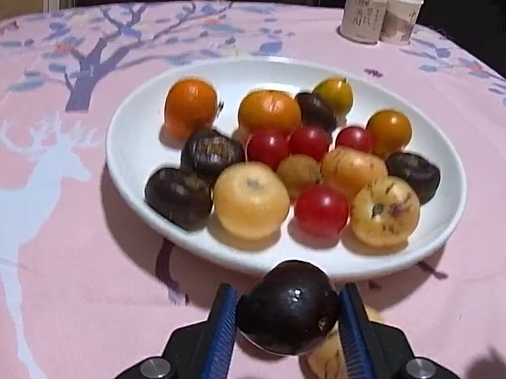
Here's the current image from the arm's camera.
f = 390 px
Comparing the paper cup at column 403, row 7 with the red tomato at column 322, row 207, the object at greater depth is the paper cup.
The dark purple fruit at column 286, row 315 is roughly 3.0 cm across.
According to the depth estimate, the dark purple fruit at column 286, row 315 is 11.0 cm from the camera.
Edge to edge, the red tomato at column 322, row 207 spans 3.2 cm.
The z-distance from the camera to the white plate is 24.5 cm.
